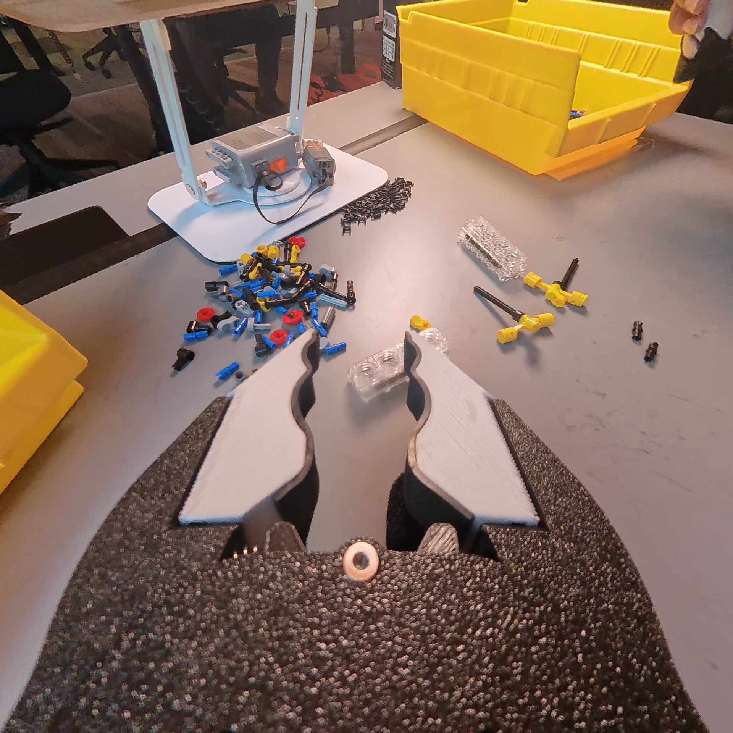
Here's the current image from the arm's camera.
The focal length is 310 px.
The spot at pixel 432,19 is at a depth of 36 cm.
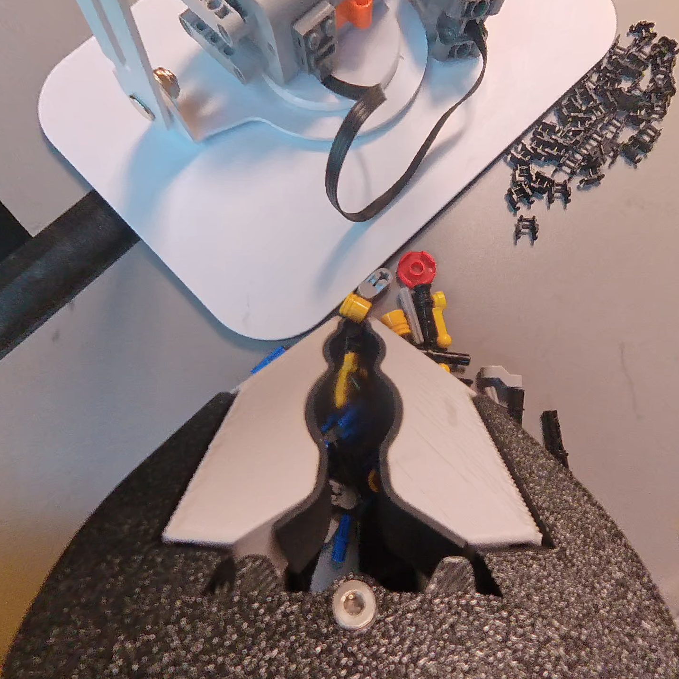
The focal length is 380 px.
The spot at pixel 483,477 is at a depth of 7 cm.
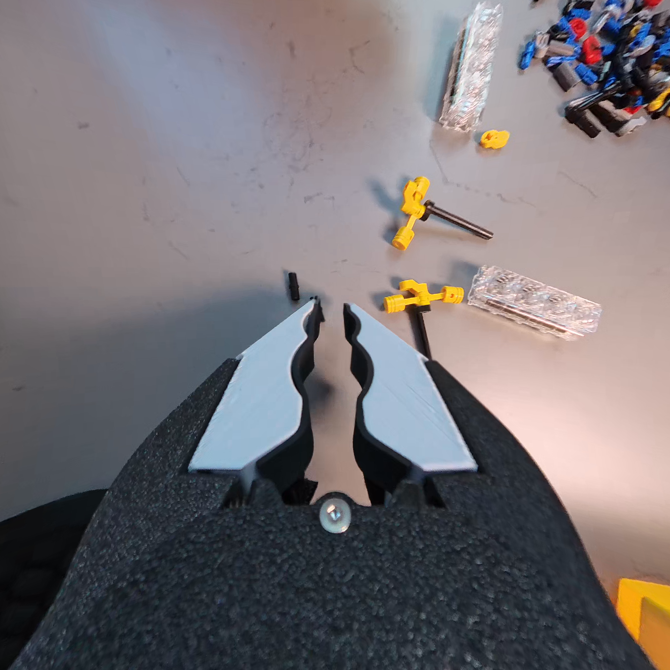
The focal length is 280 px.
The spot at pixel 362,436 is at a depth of 7 cm.
